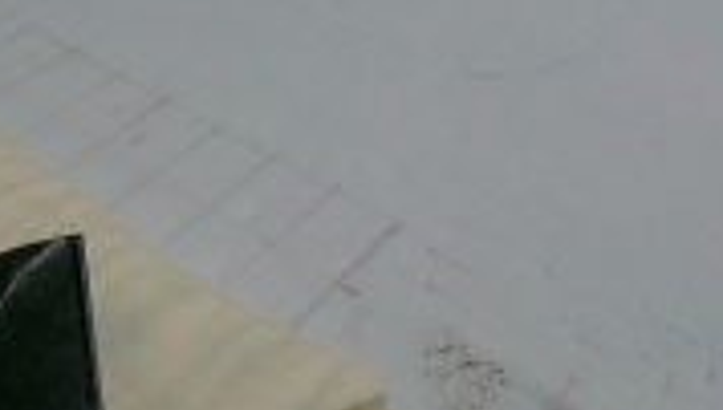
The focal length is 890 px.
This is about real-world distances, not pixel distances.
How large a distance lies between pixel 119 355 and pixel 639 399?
10.2cm

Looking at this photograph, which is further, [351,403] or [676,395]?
[676,395]

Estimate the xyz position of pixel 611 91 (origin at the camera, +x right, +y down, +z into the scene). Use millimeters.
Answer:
(71, -32, 252)

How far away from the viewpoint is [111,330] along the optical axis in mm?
157

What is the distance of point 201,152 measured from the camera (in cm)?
23.0

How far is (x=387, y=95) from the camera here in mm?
248

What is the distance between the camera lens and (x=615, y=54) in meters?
0.27

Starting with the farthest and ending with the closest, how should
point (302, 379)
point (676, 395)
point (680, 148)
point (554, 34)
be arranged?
point (554, 34) → point (680, 148) → point (676, 395) → point (302, 379)

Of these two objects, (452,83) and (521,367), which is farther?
(452,83)

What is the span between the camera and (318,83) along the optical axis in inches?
9.91

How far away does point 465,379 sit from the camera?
18.0cm

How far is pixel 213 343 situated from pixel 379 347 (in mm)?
42

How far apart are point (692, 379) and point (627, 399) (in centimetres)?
1.5

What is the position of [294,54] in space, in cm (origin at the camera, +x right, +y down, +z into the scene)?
(-2.0, -4.4, 26.1)

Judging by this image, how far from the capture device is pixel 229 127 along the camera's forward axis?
9.33 inches

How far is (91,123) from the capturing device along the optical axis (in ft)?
0.78

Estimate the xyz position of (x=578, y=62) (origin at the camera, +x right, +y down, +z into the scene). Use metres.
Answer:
(0.064, -0.041, 0.262)

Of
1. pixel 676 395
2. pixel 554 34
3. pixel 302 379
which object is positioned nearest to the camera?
pixel 302 379

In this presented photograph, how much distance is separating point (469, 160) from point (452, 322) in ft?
0.18

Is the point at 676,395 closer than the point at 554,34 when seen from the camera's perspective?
Yes

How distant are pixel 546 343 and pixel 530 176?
5.3 centimetres

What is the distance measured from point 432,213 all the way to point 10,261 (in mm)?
137

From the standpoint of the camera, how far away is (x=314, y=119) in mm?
240
